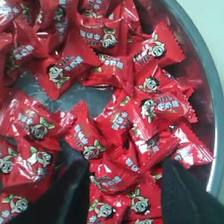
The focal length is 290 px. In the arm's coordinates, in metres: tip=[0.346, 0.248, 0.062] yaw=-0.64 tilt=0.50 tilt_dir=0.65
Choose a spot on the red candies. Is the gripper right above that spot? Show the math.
Red candies: pixel (117, 120)
Going straight down, the gripper lands at: (112, 166)
Error right in the image ~ 0.005 m
Error up in the image ~ 0.029 m
Image right, in the arm's axes = (cos(yaw), sin(yaw)) = (cos(-0.64), sin(-0.64)) = (0.802, -0.597)
Image up, in the arm's axes = (-sin(yaw), cos(yaw)) = (0.597, 0.802)
Move = error right * image right + error up * image up = 0.005 * (0.802, -0.597) + 0.029 * (0.597, 0.802) = (0.021, 0.020) m
Goal = tip + move = (0.346, 0.248) + (0.021, 0.020) = (0.367, 0.268) m
Length of the move = sqrt(0.021**2 + 0.020**2) = 0.029 m
Lined up (within 0.02 m)? 0.029 >= 0.02, so no
